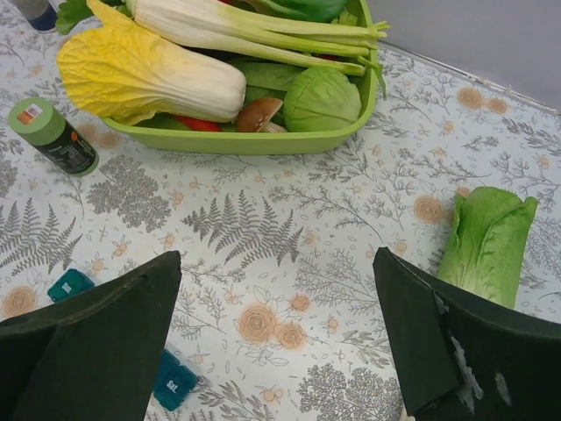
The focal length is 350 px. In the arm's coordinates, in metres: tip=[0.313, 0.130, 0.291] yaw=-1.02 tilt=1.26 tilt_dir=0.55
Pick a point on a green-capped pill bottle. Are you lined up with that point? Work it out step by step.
Green-capped pill bottle: pixel (33, 118)
Going straight down, the gripper lands at: (281, 320)
Offset right in the picture ≈ -0.276 m
Offset up in the picture ≈ 0.202 m
Picture right, in the arm's axes = (cos(yaw), sin(yaw)) = (cos(-1.02), sin(-1.02)) = (0.523, -0.852)
Picture up, in the arm's axes = (-sin(yaw), cos(yaw)) = (0.852, 0.523)
Move = offset right × picture right + offset up × picture up = -0.276 × (0.523, -0.852) + 0.202 × (0.852, 0.523) = (0.028, 0.341) m
Target = tip + move = (0.313, 0.130) + (0.028, 0.341) = (0.341, 0.471) m
Distance to move = √(0.028² + 0.341²) = 0.342 m
Lined up (within 0.02 m)? 0.342 ≥ 0.02, so no
